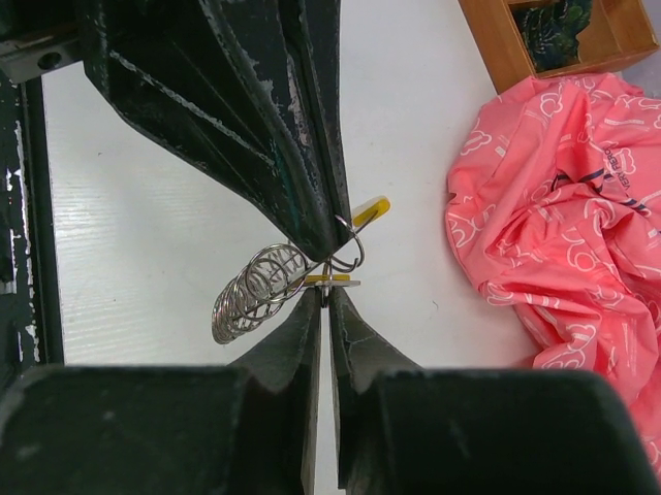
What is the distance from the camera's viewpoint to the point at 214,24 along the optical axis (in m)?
0.07

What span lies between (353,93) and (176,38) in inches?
12.35

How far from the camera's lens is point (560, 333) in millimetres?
367

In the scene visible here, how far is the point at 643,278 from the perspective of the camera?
377 millimetres

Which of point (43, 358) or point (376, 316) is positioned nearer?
point (43, 358)

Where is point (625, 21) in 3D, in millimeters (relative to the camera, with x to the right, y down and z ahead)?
(401, -310, 543)

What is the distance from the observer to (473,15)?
17.99 inches

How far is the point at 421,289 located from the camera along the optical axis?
1.254 feet

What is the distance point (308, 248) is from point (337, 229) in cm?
1.1

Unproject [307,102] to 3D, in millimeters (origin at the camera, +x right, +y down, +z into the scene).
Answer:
(-6, -36, 98)

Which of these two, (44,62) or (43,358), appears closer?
(44,62)

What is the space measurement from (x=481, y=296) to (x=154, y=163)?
12.84 inches

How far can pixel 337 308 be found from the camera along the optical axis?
118 millimetres

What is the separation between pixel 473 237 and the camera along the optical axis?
0.37m

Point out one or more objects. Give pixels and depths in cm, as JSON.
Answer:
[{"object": "wooden tray", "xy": [506, 57], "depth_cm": 43.9}]

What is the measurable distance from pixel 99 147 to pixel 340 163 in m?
0.26

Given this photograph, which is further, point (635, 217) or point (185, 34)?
point (635, 217)

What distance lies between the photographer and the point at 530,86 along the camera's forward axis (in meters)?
0.42
